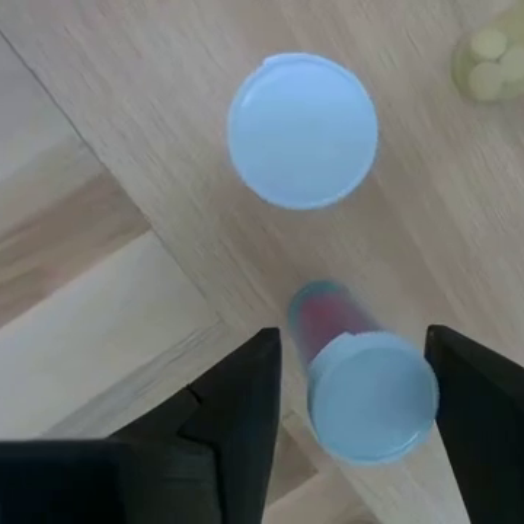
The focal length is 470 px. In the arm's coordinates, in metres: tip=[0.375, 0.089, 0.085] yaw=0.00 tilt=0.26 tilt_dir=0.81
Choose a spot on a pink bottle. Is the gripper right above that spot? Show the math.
Pink bottle: pixel (352, 382)
Going straight down, the gripper lands at: (353, 348)
Error right in the picture ≈ -0.007 m
Error up in the picture ≈ 0.002 m
Picture right, in the arm's axes = (cos(yaw), sin(yaw)) = (cos(0.00), sin(0.00)) = (1.000, 0.000)
Picture up, in the arm's axes = (-sin(yaw), cos(yaw)) = (0.000, 1.000)
Move = error right × picture right + error up × picture up = -0.007 × (1.000, 0.000) + 0.002 × (0.000, 1.000) = (-0.007, 0.002) m
Target = tip + move = (0.375, 0.089) + (-0.007, 0.002) = (0.368, 0.091) m
Length of the move = √((-0.007)² + 0.002²) = 0.007 m
Lined up (within 0.02 m)? 0.007 < 0.02, so yes
